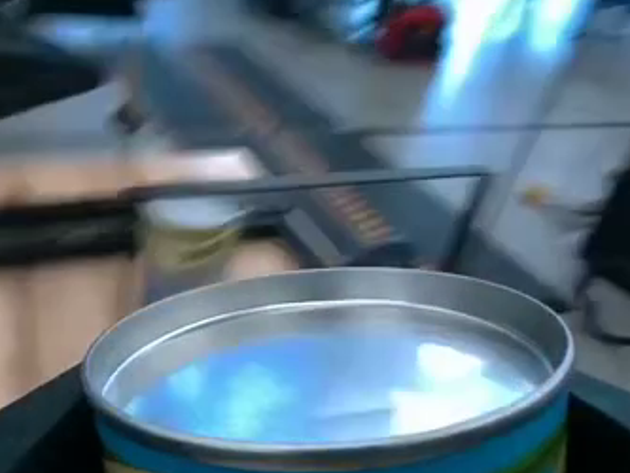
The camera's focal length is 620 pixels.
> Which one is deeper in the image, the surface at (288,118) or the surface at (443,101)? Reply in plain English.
Comparing the surface at (288,118) and the surface at (443,101), the more distant object is the surface at (443,101).
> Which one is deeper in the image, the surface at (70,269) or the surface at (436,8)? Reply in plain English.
Comparing the surface at (70,269) and the surface at (436,8), the more distant object is the surface at (436,8).
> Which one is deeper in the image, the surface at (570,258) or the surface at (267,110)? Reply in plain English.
Comparing the surface at (570,258) and the surface at (267,110), the more distant object is the surface at (267,110).
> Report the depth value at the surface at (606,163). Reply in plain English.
The estimated depth of the surface at (606,163) from the camera is 3.41 metres.
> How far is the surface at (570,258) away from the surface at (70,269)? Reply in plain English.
The distance separating the surface at (570,258) and the surface at (70,269) is roughly 2.34 metres.
